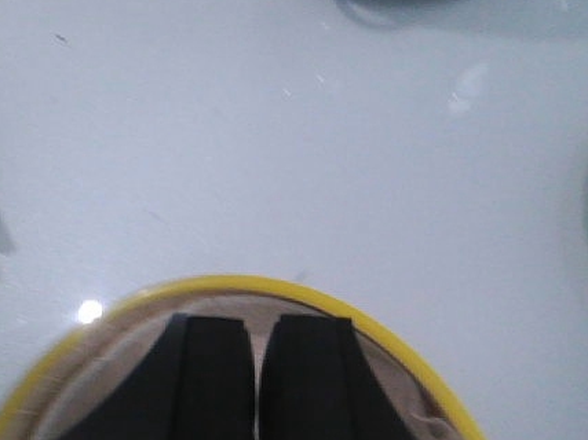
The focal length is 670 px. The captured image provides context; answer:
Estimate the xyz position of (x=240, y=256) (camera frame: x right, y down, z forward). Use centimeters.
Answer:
(-3.4, 2.3, 43.0)

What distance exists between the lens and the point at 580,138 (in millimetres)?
443

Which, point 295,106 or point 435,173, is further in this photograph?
point 295,106

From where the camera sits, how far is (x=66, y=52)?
1.667ft

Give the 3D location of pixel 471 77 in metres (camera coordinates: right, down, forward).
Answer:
(0.121, -0.098, 0.470)

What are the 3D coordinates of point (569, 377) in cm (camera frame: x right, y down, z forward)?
(15.1, 8.7, 38.3)

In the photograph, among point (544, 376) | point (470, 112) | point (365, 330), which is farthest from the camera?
point (470, 112)

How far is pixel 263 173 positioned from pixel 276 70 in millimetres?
84

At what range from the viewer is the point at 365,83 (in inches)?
18.71

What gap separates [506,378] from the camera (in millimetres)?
386

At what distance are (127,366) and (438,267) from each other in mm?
201

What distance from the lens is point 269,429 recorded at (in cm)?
9.0

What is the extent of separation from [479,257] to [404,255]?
4.5 cm

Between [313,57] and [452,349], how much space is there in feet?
0.746

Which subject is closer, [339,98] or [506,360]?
[506,360]

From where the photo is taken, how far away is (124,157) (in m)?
0.466

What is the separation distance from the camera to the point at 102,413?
0.270ft

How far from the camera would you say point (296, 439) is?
3.29 inches

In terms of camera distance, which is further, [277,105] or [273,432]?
[277,105]

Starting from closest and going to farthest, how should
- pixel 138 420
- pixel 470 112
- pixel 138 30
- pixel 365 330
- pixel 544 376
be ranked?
pixel 138 420 < pixel 365 330 < pixel 544 376 < pixel 470 112 < pixel 138 30

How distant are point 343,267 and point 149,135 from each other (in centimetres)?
16.8

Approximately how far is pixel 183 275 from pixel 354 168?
132 millimetres

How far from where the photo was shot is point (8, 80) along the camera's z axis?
0.502 meters
